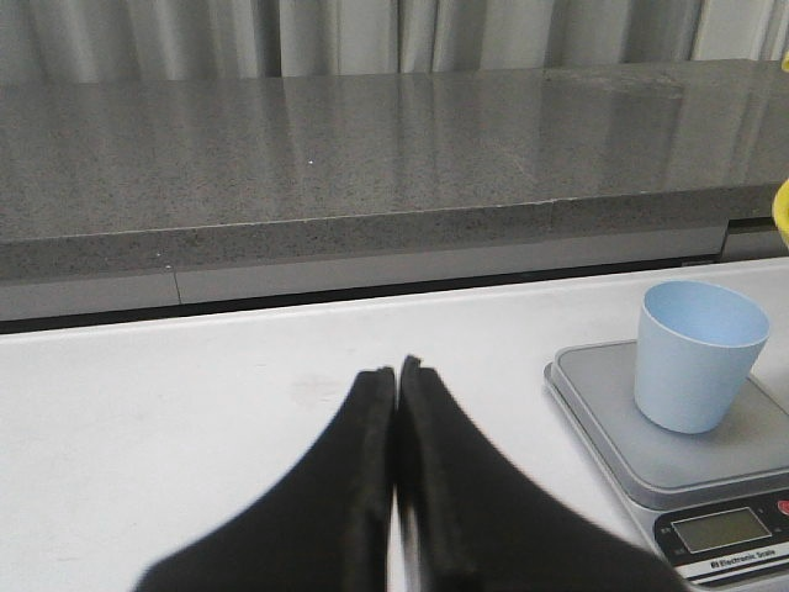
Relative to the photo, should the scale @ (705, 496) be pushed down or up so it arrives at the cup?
Up
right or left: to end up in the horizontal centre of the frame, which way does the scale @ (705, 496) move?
Left
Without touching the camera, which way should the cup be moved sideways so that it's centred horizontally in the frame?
Left
